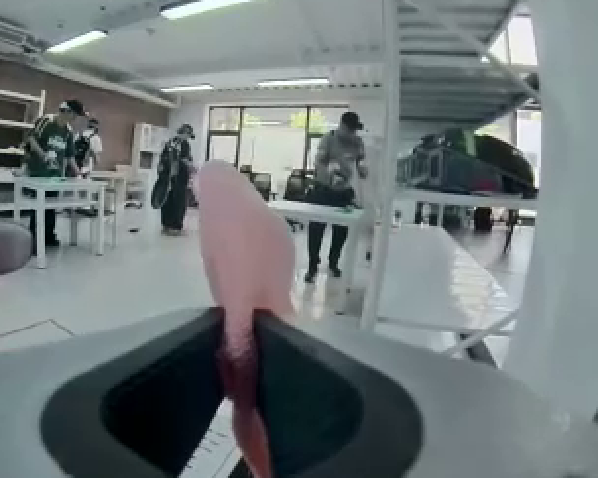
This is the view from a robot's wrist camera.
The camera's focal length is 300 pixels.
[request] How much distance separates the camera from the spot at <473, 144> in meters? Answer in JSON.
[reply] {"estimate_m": 0.91}
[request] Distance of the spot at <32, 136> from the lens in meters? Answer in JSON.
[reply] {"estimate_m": 2.06}
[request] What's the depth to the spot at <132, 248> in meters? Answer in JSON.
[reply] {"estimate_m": 3.06}
